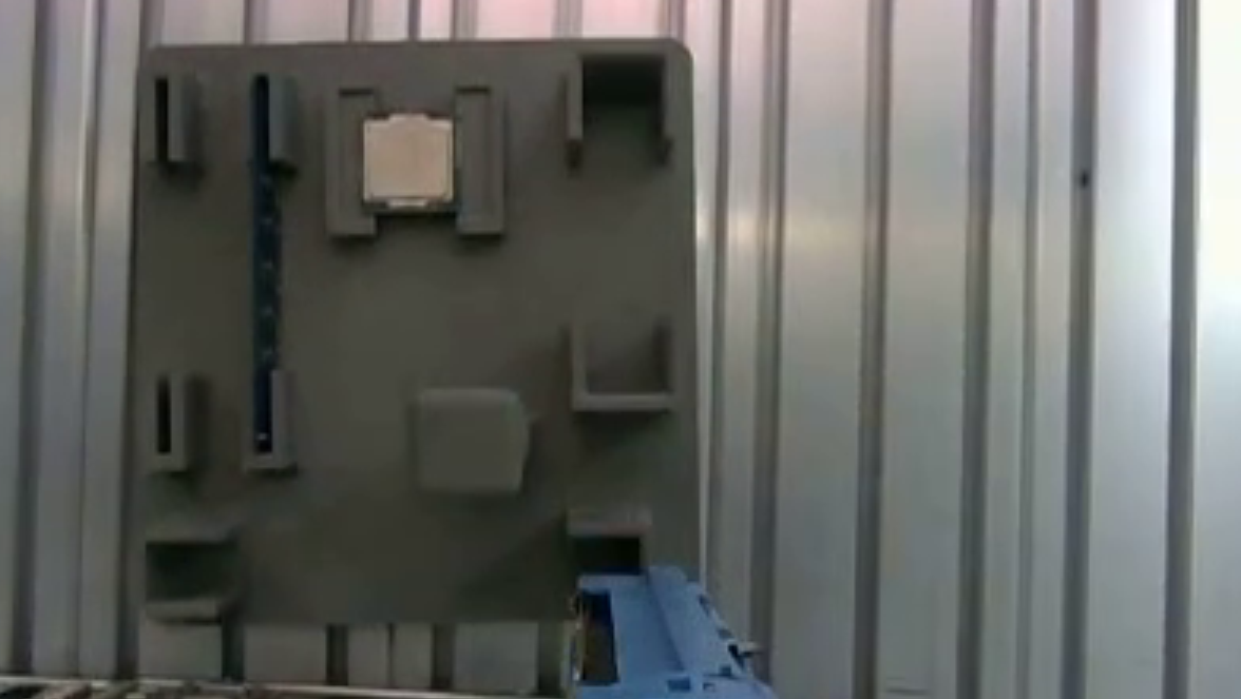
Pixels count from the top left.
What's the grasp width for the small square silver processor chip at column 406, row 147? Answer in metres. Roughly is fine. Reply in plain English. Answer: The span of the small square silver processor chip at column 406, row 147 from edge to edge is 0.03 m.
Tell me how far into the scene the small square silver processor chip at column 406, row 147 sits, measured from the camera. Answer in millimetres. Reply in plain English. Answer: The small square silver processor chip at column 406, row 147 lies at roughly 459 mm from the camera.
